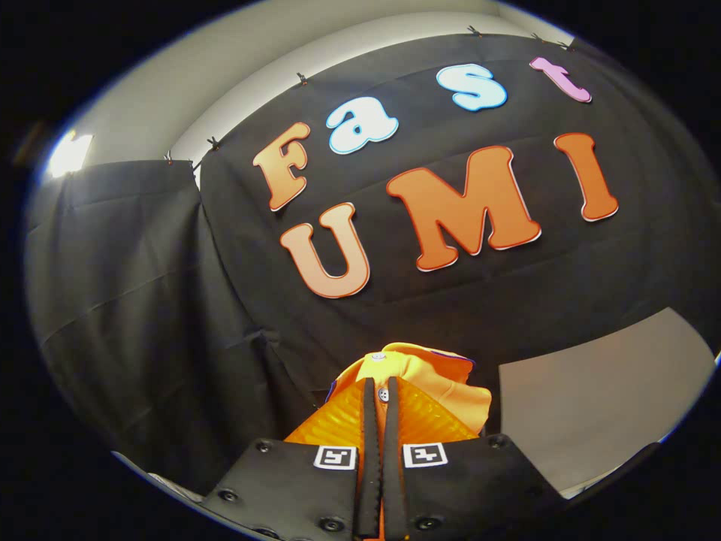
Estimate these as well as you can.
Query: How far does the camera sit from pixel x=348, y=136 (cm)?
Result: about 67.8 cm
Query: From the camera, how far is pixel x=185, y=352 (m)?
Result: about 0.727 m
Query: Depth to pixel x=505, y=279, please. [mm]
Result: about 615 mm
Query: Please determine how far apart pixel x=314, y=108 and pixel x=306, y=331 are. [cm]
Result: about 102.7 cm
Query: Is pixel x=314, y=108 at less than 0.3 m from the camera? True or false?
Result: false
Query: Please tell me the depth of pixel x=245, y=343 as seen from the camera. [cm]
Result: about 89.1 cm
